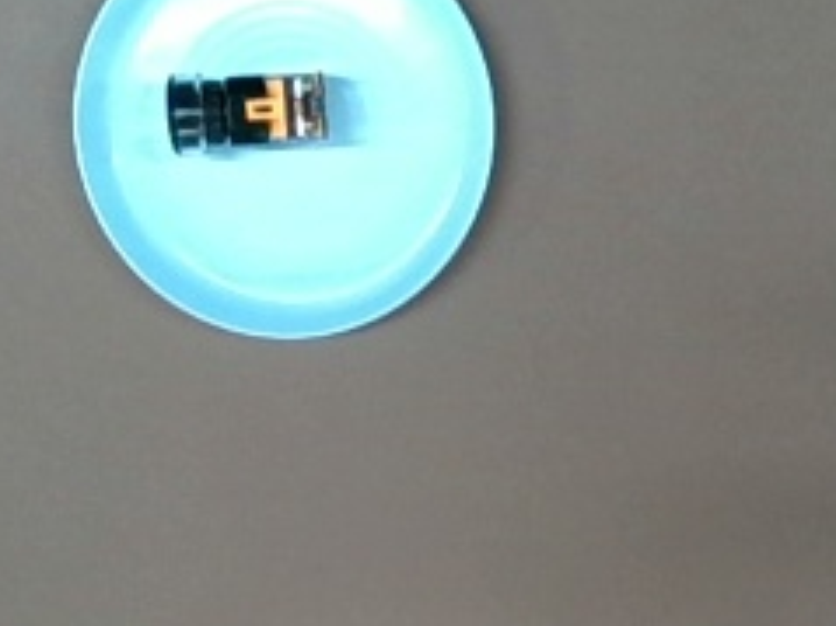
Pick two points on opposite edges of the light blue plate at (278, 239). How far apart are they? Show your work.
Physical span ≈ 18.3 cm
Edges: (75, 122), (491, 122)
Apparent span = 491 − 75 = 416 px
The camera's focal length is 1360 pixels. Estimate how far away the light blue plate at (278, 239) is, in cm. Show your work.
Distance from the camera = focal length × physical span ÷ apparent span = 1360 × 18.3 ÷ 416 = 59.8 cm
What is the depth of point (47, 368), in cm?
63.5
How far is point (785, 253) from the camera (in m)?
0.600
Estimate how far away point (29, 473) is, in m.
0.647
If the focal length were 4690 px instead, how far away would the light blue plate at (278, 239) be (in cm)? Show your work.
Distance from the camera = focal length × physical span ÷ apparent span = 4690 × 18.3 ÷ 416 = 206.3 cm
